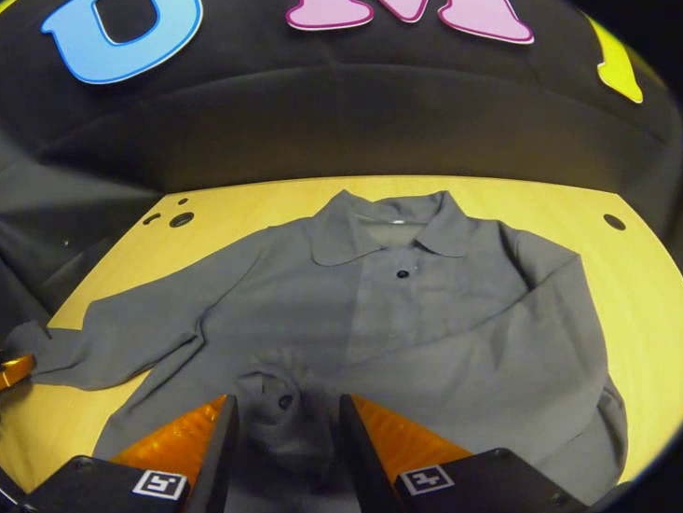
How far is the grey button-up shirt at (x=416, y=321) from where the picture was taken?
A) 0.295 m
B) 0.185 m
A
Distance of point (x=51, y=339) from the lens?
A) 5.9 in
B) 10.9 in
B
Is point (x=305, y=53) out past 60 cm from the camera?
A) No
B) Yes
A
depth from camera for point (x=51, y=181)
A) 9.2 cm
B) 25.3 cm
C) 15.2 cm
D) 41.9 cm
D
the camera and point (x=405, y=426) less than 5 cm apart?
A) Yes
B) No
B
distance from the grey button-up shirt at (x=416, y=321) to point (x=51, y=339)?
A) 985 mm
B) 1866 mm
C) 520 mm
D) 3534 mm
C
